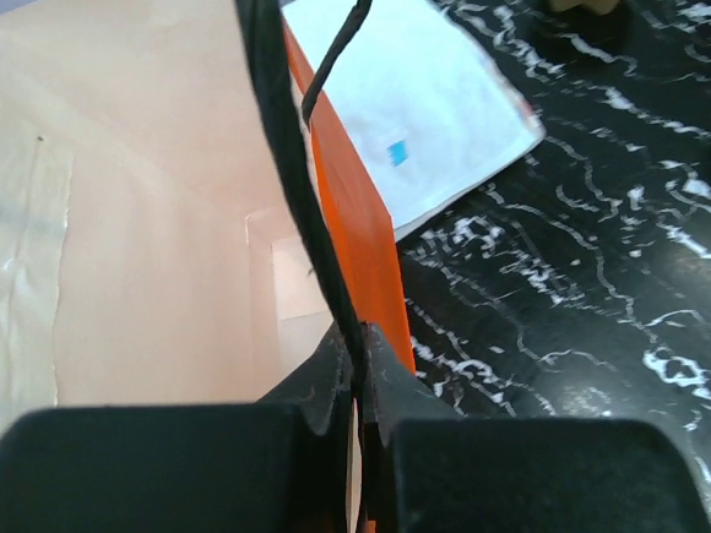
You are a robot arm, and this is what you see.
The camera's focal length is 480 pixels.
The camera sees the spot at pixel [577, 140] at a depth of 17 in.
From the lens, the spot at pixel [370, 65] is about 19 in away.
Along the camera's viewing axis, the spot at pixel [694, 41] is 18 in out.
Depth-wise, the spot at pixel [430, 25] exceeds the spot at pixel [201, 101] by 9 in.
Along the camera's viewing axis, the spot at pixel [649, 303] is 15 in out.
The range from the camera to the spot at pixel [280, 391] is 4 in.
